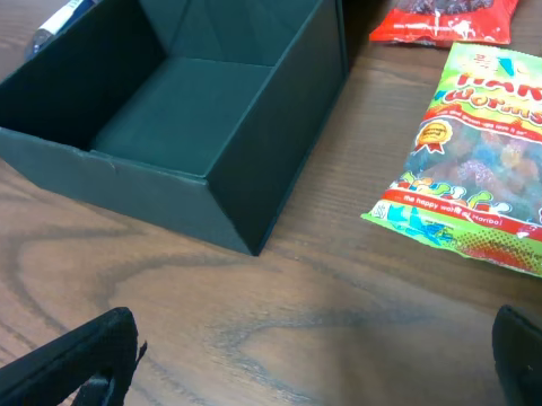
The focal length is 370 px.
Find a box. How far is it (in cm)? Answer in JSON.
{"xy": [158, 117], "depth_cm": 32.3}
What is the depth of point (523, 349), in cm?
8.2
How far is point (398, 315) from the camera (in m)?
0.196
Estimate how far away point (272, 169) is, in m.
0.224
